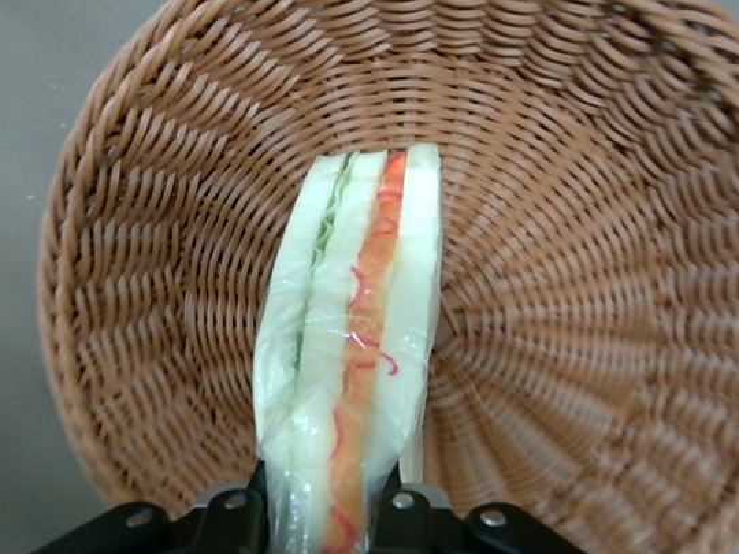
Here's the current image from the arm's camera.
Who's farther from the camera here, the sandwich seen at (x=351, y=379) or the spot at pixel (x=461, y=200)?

The spot at pixel (x=461, y=200)

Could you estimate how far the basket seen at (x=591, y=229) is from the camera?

22.0 cm

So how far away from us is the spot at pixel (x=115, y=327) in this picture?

22.5 cm

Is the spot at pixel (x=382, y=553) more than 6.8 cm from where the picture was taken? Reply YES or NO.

YES

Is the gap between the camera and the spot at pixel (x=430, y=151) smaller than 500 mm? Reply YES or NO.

YES

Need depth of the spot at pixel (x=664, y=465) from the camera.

21.7 cm

